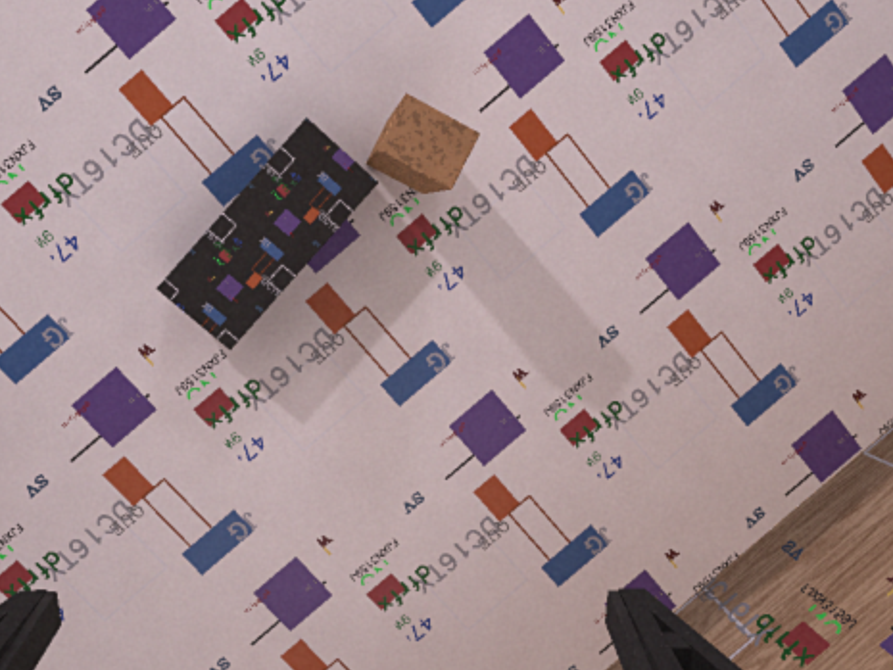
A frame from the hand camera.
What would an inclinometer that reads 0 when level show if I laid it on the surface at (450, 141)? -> 0 deg
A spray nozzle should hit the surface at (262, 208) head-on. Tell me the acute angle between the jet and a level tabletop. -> 90 deg
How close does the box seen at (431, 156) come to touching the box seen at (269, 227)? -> 0.8 cm
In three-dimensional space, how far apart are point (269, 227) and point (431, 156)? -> 13.8 cm
